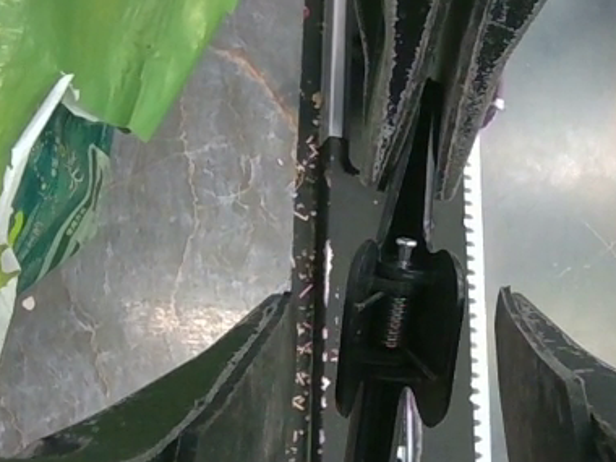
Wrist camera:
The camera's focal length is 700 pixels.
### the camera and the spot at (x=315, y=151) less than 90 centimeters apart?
Yes

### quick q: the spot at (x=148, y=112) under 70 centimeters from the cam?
Yes

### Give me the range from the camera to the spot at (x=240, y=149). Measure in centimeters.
48.0 centimeters

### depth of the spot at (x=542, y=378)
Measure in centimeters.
9.4 centimeters

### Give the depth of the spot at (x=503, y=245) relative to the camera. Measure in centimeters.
53.4 centimeters

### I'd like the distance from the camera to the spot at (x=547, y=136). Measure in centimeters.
58.5 centimeters

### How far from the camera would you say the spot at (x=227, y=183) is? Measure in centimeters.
47.0 centimeters

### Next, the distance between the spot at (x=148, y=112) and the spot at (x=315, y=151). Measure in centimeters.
20.9 centimeters

